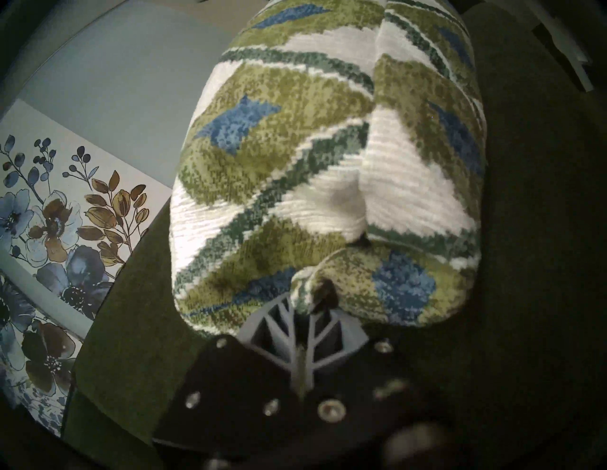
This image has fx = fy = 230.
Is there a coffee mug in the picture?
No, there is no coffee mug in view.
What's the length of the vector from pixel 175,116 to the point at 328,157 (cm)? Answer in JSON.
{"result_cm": 131.7}
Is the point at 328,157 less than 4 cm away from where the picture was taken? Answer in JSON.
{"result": false}
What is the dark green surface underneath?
The patterned fabric item
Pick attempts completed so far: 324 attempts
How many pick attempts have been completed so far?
324 pick attempts have been completed so far.
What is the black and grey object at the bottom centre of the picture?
A robot gripper
